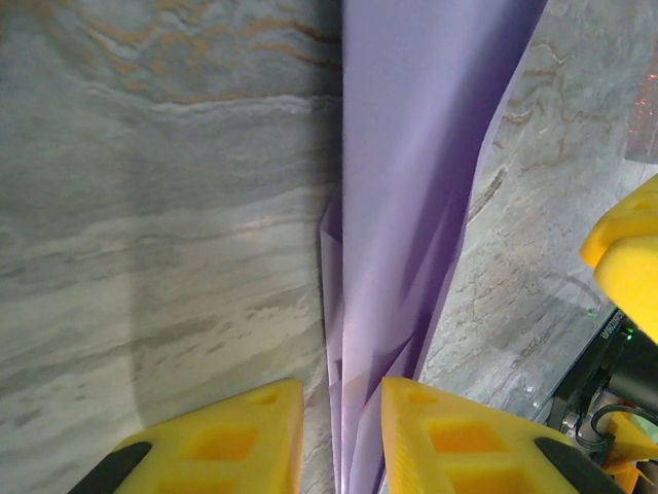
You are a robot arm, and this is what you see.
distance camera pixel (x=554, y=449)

The depth is 6.0 centimetres.

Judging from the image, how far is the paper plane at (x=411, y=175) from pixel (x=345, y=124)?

roughly 2.4 centimetres

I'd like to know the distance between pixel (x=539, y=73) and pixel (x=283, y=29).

Around 9.3 centimetres.

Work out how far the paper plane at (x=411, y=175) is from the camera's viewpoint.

I'd say 9.2 centimetres.

